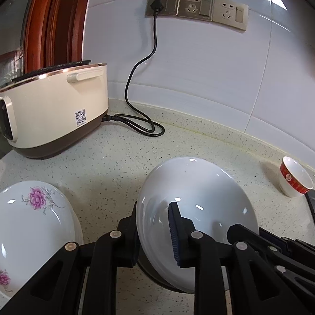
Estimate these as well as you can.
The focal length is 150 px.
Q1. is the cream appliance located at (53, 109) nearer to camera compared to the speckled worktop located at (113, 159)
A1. Yep.

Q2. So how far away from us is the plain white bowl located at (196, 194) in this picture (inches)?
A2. 5.9 in.

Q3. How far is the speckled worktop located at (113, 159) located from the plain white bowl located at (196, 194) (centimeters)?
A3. 16.3 cm.

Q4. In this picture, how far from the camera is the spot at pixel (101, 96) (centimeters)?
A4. 28.5 cm.

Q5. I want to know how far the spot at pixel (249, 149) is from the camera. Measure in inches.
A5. 13.9 in.

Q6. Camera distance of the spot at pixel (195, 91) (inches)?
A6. 13.5 in.

